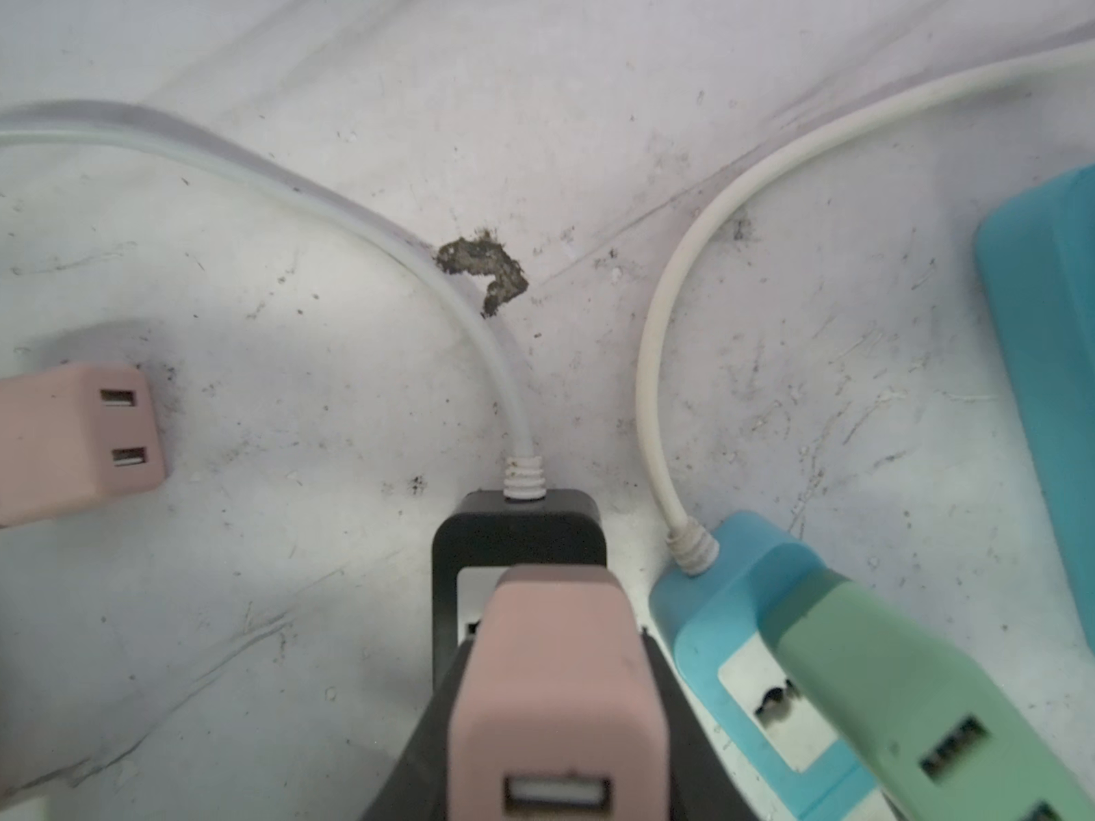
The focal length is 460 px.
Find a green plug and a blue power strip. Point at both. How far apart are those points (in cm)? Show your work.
Green plug: pixel (955, 757), depth ≈ 8.1 cm
Blue power strip: pixel (1083, 408), depth ≈ 13.1 cm
Difference across the image ≈ 9.8 cm
Depth difference = 13.1 - 8.1 = 5.0 cm
Total distance = sqrt(difference across the image^2 + depth difference^2) = sqrt(9.8^2 + 5.0^2) = 11.0 cm
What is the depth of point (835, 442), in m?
0.156
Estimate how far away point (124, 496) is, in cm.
14.7
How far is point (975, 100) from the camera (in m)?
0.157
